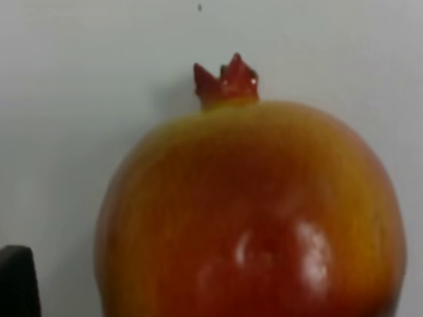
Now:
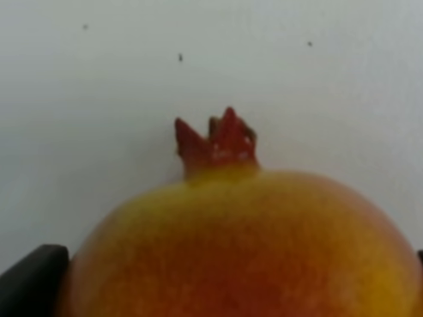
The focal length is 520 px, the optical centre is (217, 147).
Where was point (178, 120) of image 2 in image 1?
[195, 65]
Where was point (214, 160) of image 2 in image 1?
[224, 94]
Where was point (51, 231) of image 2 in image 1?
[90, 164]
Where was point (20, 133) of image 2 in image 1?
[65, 83]
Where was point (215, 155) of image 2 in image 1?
[225, 88]
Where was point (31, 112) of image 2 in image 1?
[74, 66]
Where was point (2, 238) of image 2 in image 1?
[50, 170]
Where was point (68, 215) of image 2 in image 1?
[104, 151]
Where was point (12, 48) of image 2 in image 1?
[59, 13]
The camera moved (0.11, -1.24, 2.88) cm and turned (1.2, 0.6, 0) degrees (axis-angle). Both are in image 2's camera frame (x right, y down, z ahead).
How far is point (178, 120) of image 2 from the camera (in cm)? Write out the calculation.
Same point in image 1: (195, 65)
Lens distortion: small
Corrected for the turn = (195, 65) rotated by (-1.2, -0.6, 0) degrees = (190, 76)
Shift in y = 76 - 120 = -44 px
Pixels from centre = 76 - 147 = -71 px
Depth = (focal length × move down - pixels from centre × move ahead) / shift = (520 × (-1.24) - (-71) × 2.88) / (-44) = (-644.8 - (-204.48)) / (-44) = -440.32 / (-44) = 10.0 cm
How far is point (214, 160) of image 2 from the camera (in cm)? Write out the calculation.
Same point in image 1: (224, 94)
Lens distortion: small
Corrected for the turn = (224, 94) rotated by (-1.2, -0.6, 0) degrees = (219, 105)
Shift in y = 105 - 160 = -55 px
Pixels from centre = 105 - 147 = -42 px
Depth = (focal length × move down - pixels from centre × move ahead) / shift = (520 × (-1.24) - (-42) × 2.88) / (-55) = (-644.8 - (-120.96)) / (-55) = -523.84 / (-55) = 9.5 cm
